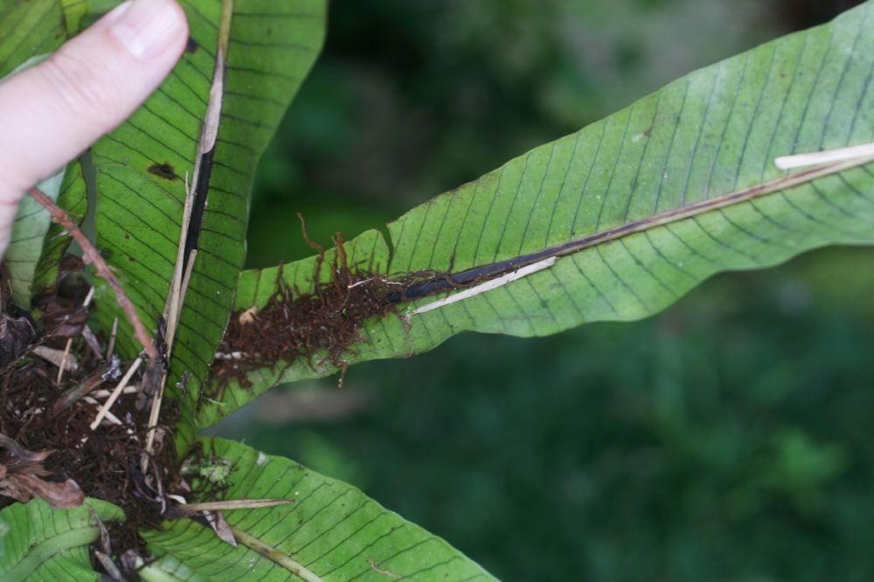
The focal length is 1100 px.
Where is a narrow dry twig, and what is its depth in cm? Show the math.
Location: (100, 266)
Edge pixels: (37, 188), (157, 356)
Span in pixels = √((157 − 37)² + (356 − 188)²) = 206 px
Actual span ≈ 4.8 cm
Distance from the camera = focal length × actual span ÷ span in pixels = 1100 × 4.8 ÷ 206 = 25.6 cm
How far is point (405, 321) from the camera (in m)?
0.295
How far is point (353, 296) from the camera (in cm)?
29.5
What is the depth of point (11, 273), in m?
0.279
